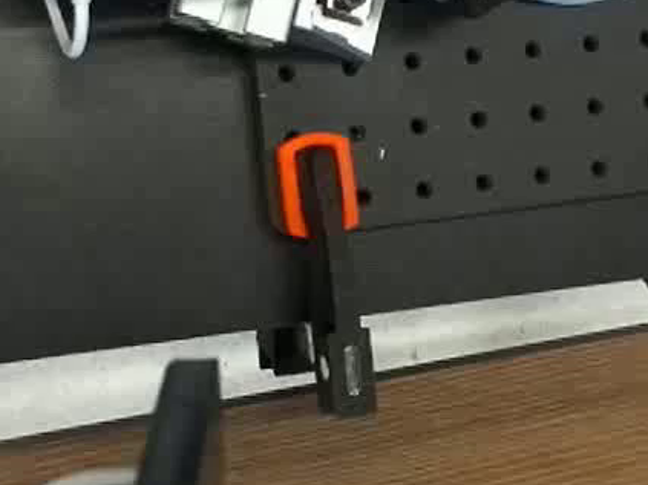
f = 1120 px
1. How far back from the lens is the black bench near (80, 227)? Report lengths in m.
0.438
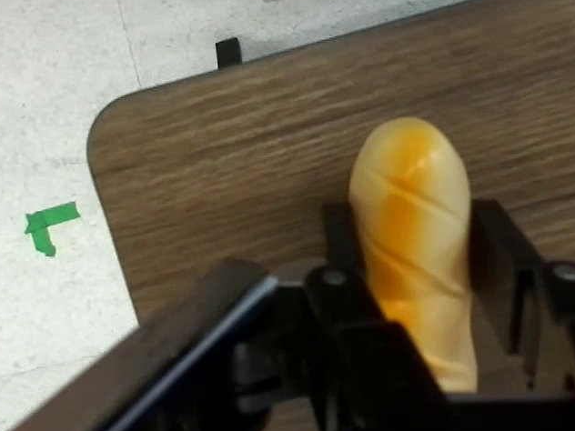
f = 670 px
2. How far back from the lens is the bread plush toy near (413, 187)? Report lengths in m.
0.153
